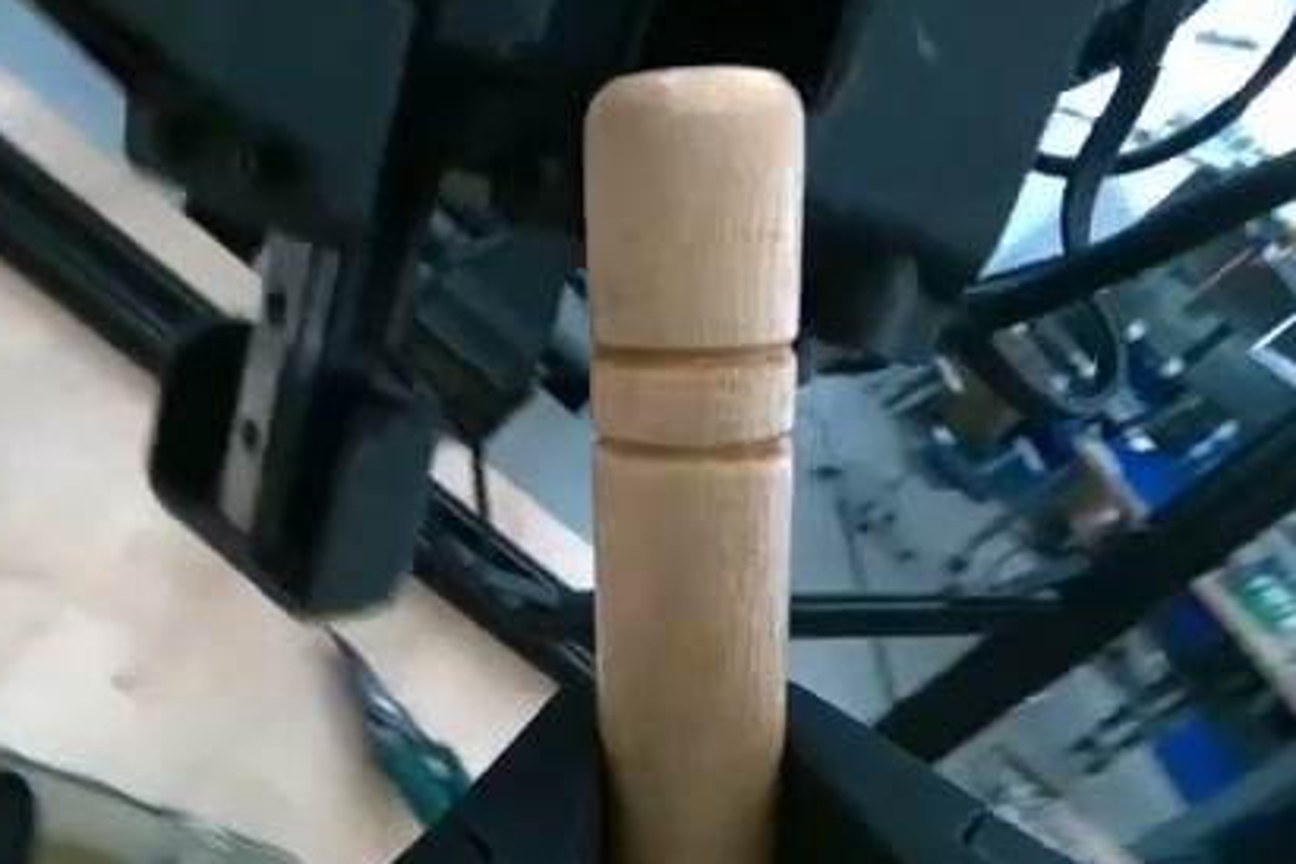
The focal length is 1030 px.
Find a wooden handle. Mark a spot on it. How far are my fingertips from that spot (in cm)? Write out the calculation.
Where the fingertips would meet: pixel (667, 722), depth ~ 11.0 cm
Wooden handle: pixel (695, 134), depth ~ 7.3 cm
Ahead = object depth - fingertip depth = 7.3 - 11.0 = -3.7 cm
Right of the fingertips ~ -0.1 cm
Down from the fingertips ~ -4.8 cm
Straight-line distance = sqrt(ahead**2 + right**2 + down**2) = sqrt((-3.7)**2 + (-0.1)**2 + (-4.8)**2) = 6.1 cm
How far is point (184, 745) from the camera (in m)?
0.401
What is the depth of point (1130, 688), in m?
4.484
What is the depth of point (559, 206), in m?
0.140
